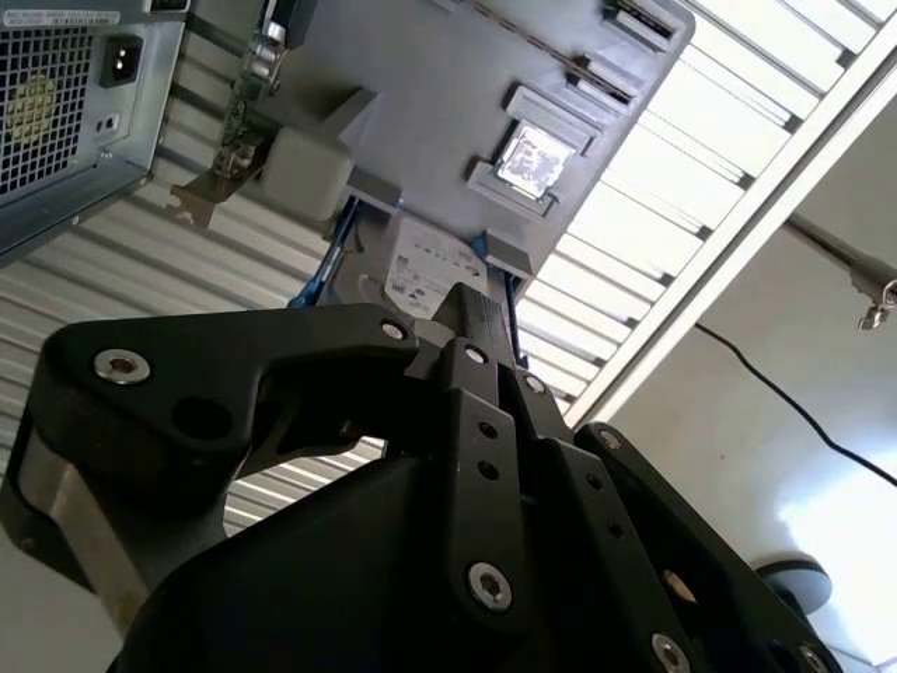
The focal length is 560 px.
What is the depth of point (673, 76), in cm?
31.9
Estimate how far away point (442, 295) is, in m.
0.288
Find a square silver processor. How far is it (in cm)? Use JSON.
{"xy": [534, 160], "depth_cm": 32.7}
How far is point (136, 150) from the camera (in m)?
0.335
